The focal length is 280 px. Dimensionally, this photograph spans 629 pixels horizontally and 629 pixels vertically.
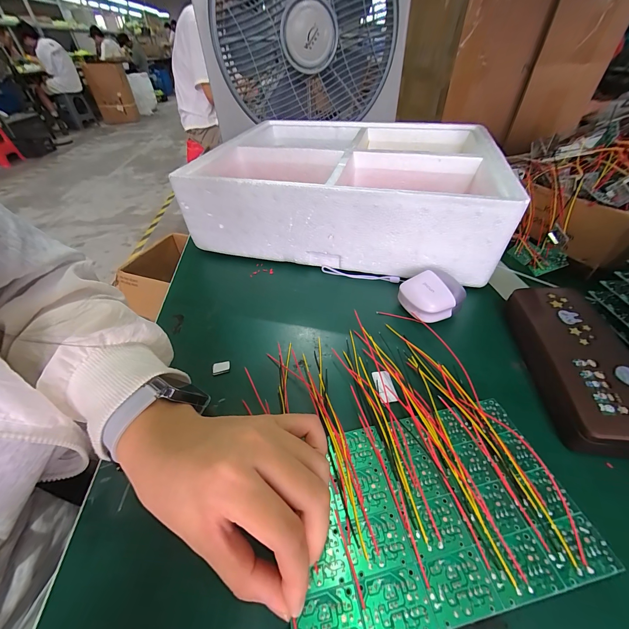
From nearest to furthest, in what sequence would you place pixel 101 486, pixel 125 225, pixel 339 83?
pixel 101 486, pixel 339 83, pixel 125 225

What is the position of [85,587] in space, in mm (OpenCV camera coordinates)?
(-131, 156, 160)

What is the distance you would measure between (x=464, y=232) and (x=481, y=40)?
50.3cm

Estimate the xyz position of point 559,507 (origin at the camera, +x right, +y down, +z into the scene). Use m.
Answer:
(0.145, 0.114, 0.165)

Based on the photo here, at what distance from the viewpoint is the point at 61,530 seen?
240 millimetres

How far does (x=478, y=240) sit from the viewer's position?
0.28m

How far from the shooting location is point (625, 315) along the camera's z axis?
26.8 cm

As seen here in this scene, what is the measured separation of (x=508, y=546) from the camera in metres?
0.15

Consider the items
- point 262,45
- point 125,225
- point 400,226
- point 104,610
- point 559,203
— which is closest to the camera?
point 104,610

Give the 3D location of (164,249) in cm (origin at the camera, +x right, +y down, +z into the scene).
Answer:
(-69.4, -30.2, 129.7)

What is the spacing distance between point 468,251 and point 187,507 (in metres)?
0.32

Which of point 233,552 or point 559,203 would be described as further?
point 559,203

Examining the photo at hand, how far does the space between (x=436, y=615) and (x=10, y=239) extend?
34.9 cm

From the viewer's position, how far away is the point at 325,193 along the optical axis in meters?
0.29

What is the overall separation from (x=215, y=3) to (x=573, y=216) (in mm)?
638

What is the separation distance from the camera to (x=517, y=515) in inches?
6.48

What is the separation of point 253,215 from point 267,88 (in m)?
0.39

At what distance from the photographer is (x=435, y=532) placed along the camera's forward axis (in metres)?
0.16

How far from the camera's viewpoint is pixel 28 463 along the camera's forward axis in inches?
7.77

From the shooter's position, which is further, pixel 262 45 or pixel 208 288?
pixel 262 45

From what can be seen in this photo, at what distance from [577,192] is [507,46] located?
0.42 m

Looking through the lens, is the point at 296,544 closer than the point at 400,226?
Yes

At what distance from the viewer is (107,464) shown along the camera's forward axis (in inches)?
8.08
